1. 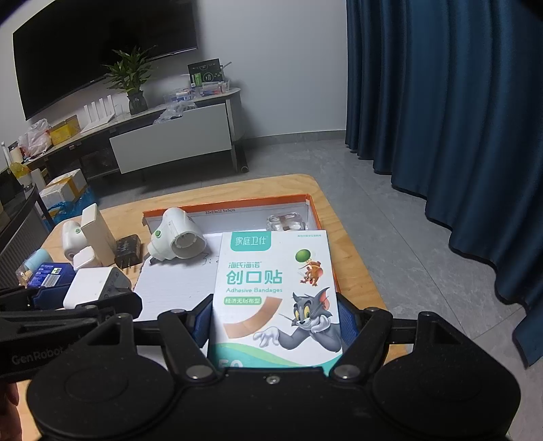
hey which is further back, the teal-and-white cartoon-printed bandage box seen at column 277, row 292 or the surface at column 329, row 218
The surface at column 329, row 218
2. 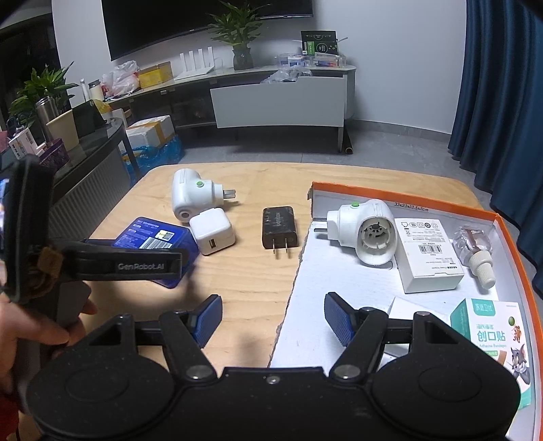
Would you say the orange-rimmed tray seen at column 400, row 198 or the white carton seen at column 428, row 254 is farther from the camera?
The orange-rimmed tray
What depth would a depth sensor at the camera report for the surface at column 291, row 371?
5.8cm
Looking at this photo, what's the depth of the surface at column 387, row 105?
123.2cm
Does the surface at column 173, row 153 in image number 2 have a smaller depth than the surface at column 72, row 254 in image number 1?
No
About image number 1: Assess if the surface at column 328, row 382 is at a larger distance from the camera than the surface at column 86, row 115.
No
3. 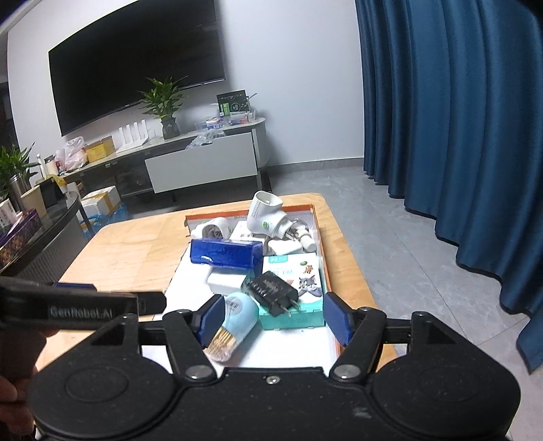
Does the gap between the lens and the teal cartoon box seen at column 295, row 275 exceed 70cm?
No
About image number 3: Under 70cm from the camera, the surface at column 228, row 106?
No
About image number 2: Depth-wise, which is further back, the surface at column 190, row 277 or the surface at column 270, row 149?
The surface at column 270, row 149
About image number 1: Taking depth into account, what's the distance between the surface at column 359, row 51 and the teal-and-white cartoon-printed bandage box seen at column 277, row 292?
142.2cm
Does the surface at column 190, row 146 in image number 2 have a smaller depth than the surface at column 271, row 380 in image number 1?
No
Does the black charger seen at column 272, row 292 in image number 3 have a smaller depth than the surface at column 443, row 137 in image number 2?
Yes
